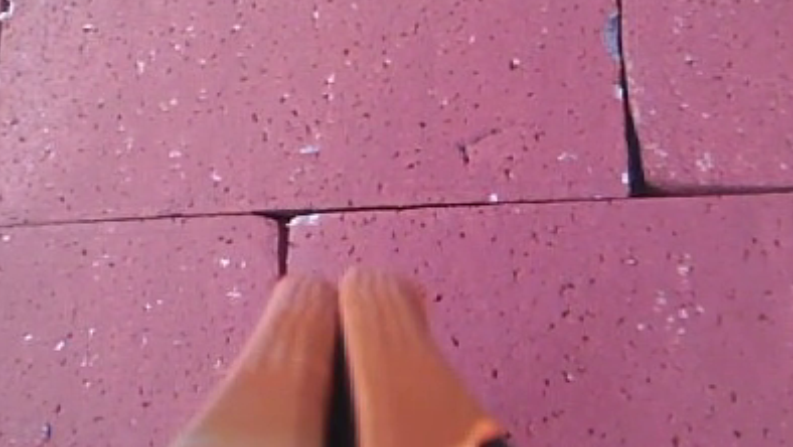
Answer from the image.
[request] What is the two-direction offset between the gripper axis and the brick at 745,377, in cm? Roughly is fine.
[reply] 11 cm right and 10 cm down
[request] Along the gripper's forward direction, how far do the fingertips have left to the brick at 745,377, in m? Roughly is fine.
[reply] ~0.13 m
